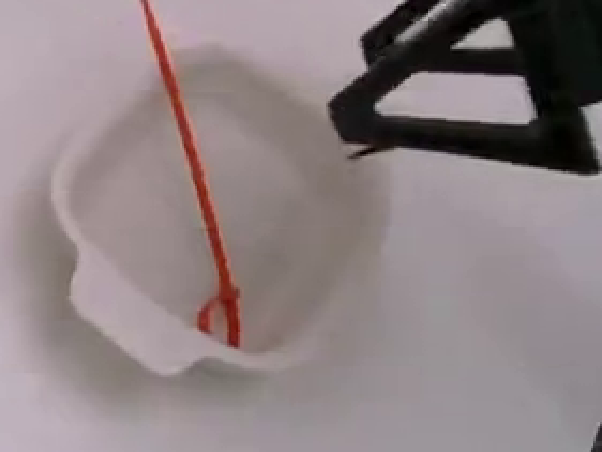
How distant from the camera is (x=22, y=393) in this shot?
0.329m

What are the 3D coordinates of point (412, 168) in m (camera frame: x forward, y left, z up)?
(0.558, -0.070, 0.038)

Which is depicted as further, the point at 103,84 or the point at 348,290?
the point at 103,84

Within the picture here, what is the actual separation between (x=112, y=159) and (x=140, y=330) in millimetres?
122

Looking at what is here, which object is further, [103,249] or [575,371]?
[575,371]

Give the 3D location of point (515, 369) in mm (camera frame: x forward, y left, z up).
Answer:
(489, -115, -78)

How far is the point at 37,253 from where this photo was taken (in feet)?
1.217

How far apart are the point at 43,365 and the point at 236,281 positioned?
0.367 feet

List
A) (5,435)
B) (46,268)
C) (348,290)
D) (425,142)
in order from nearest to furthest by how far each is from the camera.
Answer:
(425,142) < (5,435) < (46,268) < (348,290)

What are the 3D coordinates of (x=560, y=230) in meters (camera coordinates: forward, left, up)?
(0.598, -0.172, -0.002)

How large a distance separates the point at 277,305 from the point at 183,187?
0.260ft

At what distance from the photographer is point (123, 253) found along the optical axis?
1.290 feet

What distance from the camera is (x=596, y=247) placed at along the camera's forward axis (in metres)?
0.606

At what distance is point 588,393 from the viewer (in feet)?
1.666

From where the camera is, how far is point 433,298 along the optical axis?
490 mm

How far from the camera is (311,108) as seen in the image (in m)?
0.478

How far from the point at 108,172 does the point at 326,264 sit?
0.123m

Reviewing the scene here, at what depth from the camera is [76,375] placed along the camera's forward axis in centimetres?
34.6

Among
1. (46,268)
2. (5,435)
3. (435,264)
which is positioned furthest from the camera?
(435,264)

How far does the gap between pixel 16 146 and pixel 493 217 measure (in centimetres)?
31.4

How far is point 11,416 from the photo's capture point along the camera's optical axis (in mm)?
322

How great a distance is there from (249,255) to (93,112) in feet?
0.378

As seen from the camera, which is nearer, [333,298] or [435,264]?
[333,298]
